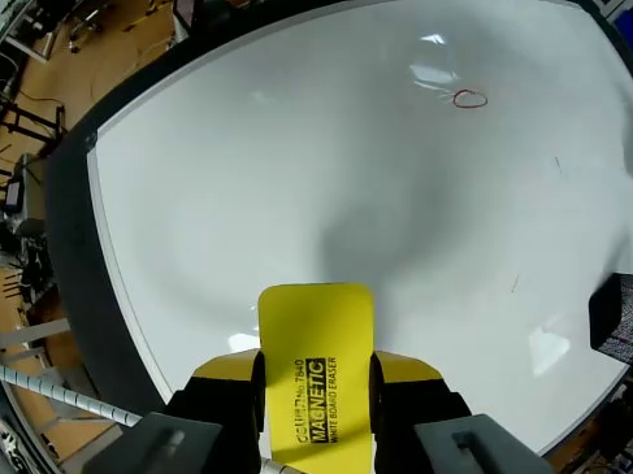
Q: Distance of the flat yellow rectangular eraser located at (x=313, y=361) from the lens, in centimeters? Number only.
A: 9.9
